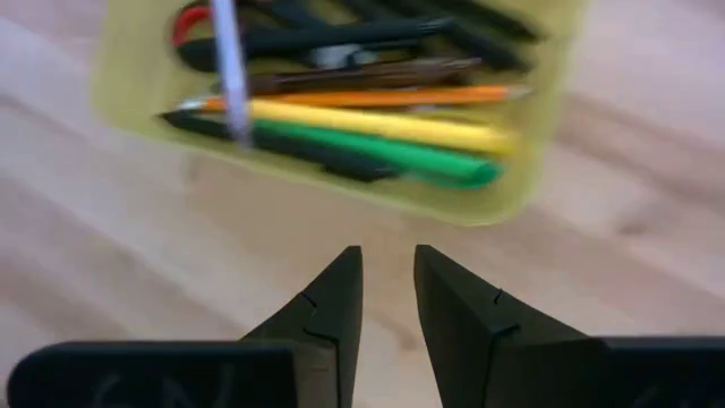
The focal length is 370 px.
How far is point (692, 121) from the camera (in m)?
0.168
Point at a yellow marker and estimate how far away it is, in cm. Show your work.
Pixel: (409, 129)
Edge pixels: (251, 110), (514, 143)
Span in the image = √((514 − 251)² + (143 − 110)²) = 265 px
Real span ≈ 13.1 cm
Depth = focal length × real span ÷ span in the image = 370 × 13.1 ÷ 265 = 18.3 cm
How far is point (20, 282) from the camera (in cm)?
24.3
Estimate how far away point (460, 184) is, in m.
0.176
